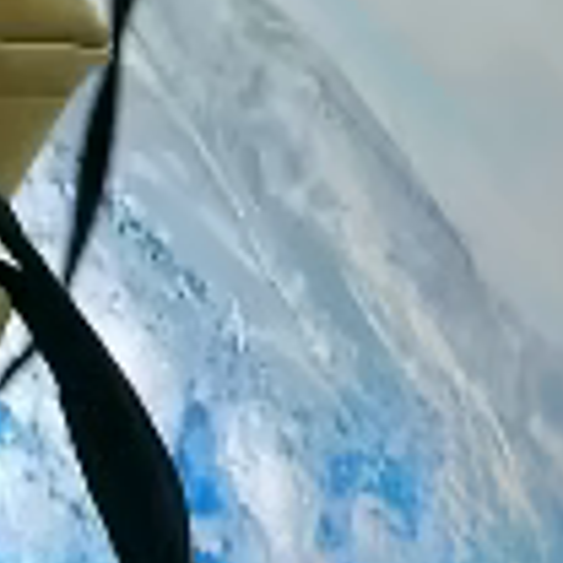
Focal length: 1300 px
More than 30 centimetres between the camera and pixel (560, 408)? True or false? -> true
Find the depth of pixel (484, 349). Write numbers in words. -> forty-six centimetres
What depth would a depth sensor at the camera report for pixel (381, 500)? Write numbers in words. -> forty-one centimetres
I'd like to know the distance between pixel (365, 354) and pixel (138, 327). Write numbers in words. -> eight centimetres
